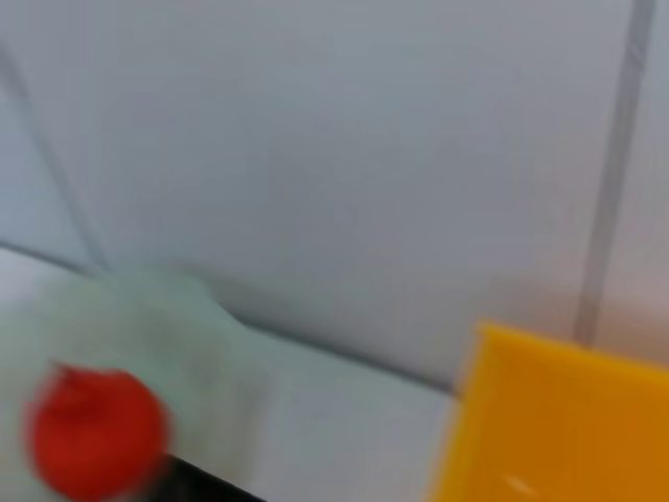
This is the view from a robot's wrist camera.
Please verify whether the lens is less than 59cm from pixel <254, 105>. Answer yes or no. Yes
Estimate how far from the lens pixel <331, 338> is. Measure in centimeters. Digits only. 48.6
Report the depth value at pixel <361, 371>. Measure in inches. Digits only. 18.5
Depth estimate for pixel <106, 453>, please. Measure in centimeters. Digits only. 39.1
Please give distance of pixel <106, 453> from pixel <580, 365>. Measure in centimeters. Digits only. 28.1
